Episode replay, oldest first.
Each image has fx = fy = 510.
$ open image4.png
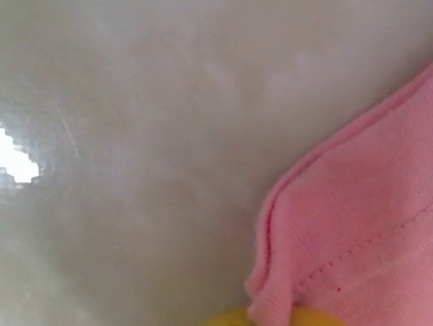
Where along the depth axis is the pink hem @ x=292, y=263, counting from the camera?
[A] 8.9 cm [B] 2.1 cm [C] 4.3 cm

A

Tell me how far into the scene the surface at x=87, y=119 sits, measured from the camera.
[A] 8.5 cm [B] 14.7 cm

A

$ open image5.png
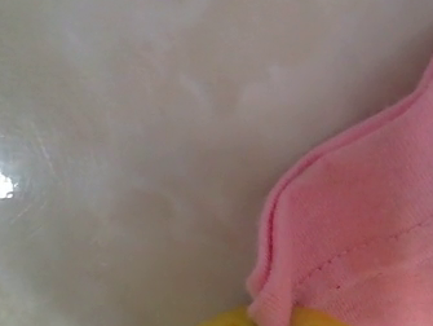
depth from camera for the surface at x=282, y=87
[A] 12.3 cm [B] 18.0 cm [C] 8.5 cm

C

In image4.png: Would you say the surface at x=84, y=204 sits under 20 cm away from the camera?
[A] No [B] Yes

B

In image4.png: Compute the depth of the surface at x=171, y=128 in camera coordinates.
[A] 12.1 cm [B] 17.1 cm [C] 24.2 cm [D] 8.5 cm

D

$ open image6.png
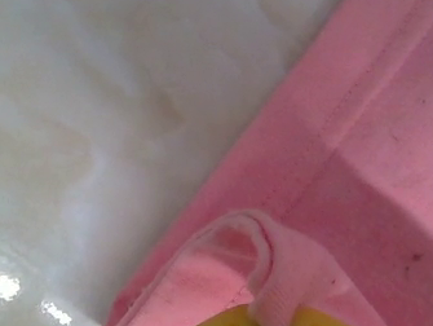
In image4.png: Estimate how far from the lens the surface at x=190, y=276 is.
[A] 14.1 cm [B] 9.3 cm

B

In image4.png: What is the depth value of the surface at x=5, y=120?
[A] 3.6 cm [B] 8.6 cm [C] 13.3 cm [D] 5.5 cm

B

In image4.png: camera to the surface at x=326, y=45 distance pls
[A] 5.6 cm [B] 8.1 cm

B

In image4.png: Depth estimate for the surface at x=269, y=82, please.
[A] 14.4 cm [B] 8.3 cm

B

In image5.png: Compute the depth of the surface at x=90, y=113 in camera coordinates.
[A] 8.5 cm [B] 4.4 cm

A

